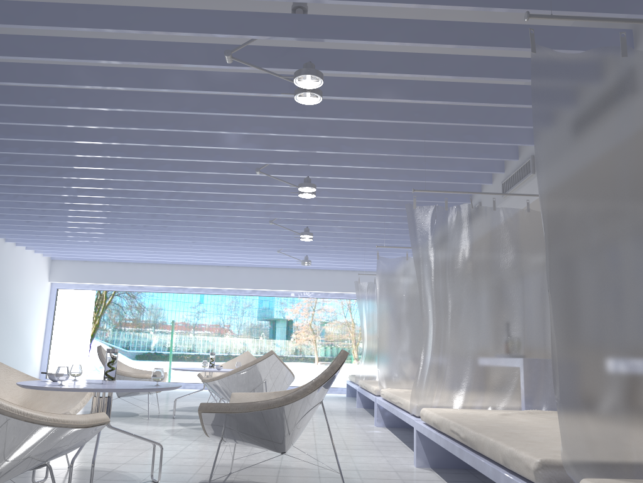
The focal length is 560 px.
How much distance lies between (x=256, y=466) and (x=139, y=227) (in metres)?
5.37

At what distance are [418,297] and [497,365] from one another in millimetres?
2318

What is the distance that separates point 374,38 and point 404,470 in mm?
2715

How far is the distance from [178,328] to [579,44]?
11.2 metres

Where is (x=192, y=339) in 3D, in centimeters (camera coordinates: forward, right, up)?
(1277, -296, -225)

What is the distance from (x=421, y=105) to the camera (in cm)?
419

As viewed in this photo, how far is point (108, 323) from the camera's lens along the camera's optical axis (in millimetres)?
12784

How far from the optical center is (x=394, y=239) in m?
8.29

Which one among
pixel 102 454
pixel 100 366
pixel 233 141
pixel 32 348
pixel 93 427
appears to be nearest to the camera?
pixel 93 427

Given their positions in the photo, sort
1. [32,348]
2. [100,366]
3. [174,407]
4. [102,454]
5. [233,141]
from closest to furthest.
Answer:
1. [102,454]
2. [233,141]
3. [174,407]
4. [32,348]
5. [100,366]

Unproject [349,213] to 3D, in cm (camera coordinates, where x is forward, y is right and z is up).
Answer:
(690, 35, 35)

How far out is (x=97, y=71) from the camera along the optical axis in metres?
3.80

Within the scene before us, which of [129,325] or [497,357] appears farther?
[129,325]

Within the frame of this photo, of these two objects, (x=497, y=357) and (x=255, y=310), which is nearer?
(x=497, y=357)

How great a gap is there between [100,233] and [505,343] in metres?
6.58

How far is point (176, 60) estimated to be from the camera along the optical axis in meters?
3.45

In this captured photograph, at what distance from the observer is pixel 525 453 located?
2.00 meters

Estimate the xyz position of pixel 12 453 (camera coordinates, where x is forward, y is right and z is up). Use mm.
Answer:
(1855, -1030, -706)

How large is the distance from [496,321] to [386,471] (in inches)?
52.2

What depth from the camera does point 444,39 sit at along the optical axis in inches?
124

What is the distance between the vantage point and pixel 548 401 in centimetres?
395

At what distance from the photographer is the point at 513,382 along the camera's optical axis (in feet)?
12.9

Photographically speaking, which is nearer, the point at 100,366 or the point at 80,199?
the point at 80,199
